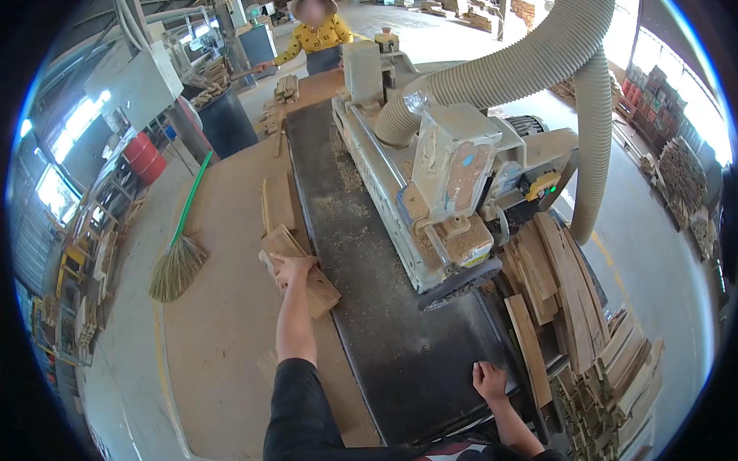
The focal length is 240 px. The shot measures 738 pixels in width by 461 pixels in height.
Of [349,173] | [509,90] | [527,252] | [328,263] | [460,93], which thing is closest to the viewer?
[509,90]

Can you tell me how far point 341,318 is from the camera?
2.124 feet

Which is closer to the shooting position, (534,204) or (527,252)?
(527,252)

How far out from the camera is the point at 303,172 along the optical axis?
3.177ft

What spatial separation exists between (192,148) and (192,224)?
28.97 inches

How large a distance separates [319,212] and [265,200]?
0.865 ft

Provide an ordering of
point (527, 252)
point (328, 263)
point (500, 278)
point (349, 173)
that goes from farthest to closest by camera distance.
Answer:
1. point (349, 173)
2. point (328, 263)
3. point (500, 278)
4. point (527, 252)

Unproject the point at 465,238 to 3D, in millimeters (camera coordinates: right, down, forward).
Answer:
(233, 20, 544)

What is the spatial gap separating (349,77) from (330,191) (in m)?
0.444

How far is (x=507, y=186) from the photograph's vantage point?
62.4 centimetres

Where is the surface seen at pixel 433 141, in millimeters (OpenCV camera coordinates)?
(114, -158, 391)

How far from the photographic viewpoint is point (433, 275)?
545 millimetres

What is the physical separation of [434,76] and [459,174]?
0.280 metres

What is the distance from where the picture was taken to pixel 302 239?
2.658 feet

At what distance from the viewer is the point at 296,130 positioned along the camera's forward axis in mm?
1166

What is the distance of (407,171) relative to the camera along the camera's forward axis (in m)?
0.660

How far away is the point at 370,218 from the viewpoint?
798 millimetres

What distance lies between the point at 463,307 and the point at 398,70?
906 mm

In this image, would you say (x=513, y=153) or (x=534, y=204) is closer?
(x=513, y=153)

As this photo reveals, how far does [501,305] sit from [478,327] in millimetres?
89

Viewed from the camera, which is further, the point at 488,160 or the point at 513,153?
the point at 513,153

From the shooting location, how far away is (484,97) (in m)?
0.425

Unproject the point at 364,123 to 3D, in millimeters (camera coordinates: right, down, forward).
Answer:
(-18, -370, 767)
